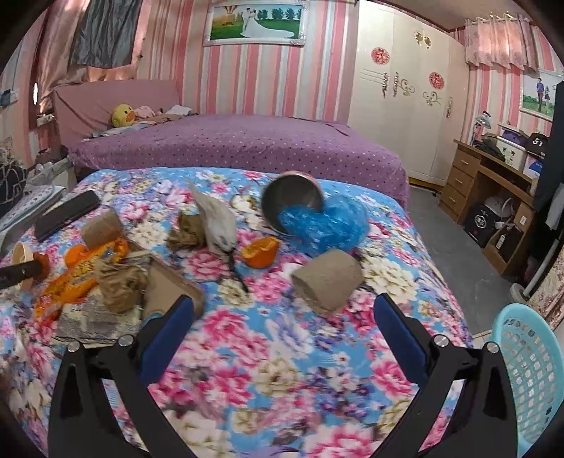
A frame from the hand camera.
Operator: whether the point at (234,251) is farther from the viewer than the point at (369,346)
Yes or no?
Robot: yes
Operator: Report the point-to-point distance between the point at (369,346) and the point at (211,338).
Robot: ~0.126 m
Operator: Which one's nearer, the point at (369,269) or the point at (130,224)?
Robot: the point at (369,269)
Operator: How far back from the lens is the point at (347,326)?
Robot: ~0.167 m
Operator: Estimate depth: the point at (211,338).
Robot: ~0.146 m
Operator: Along the viewing direction, how far away is the point at (187,66)?
Robot: ~2.111 m
